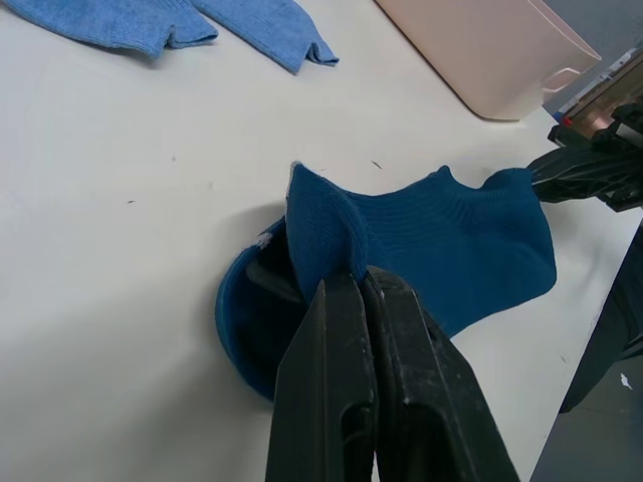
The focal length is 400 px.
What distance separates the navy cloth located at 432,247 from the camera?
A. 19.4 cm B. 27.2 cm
A
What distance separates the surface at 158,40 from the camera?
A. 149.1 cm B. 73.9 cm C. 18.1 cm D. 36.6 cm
C
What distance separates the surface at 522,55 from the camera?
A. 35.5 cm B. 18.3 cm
A
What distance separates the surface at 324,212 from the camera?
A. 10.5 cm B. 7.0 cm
A
